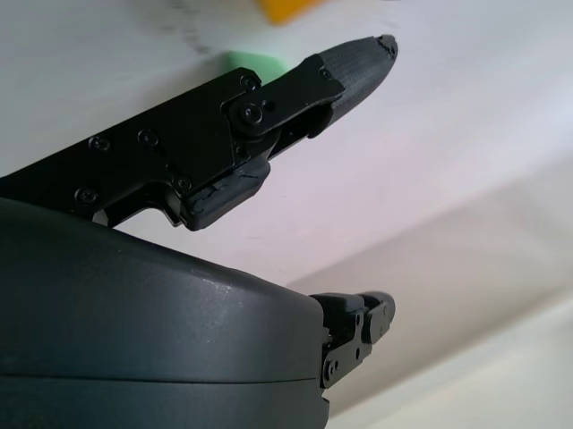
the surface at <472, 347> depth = 67.0 cm.
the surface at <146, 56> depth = 23.3 cm.
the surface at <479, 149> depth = 63.1 cm.
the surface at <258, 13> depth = 24.4 cm.
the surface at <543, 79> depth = 52.8 cm.
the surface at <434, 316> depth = 71.3 cm.
